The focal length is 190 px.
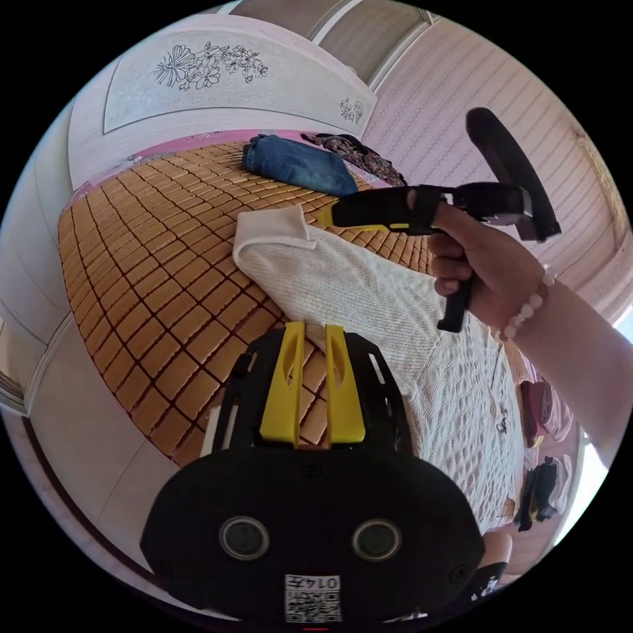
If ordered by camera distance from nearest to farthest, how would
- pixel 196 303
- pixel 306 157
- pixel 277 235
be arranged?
pixel 196 303 → pixel 277 235 → pixel 306 157

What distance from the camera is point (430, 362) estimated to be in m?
0.237

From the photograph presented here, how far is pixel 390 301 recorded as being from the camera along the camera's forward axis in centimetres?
26.2

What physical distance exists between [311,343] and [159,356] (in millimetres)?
153

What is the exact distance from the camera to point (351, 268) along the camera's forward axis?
25.9cm

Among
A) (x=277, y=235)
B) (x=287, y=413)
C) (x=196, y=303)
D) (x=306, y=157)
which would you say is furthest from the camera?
(x=306, y=157)

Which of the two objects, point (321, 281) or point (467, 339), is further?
point (467, 339)

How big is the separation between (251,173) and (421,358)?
0.484m

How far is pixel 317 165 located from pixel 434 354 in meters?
0.499

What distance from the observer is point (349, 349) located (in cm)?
9.9

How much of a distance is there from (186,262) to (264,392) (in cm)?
19.5

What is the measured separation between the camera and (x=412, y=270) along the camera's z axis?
0.356 meters

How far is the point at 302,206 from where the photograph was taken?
0.317m

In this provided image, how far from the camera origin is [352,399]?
0.073 meters

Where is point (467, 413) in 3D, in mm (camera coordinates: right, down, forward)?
(256, 153, 236)

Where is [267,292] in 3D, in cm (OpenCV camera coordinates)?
(-5.5, -3.5, 19.7)

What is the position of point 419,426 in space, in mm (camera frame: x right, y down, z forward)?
(123, 125, 188)

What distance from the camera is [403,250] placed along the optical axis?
39.7 centimetres

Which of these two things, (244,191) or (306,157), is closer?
(244,191)

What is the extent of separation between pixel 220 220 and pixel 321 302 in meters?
0.193

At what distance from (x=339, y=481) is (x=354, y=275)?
0.803ft

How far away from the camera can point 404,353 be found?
227 millimetres

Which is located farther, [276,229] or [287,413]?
[276,229]
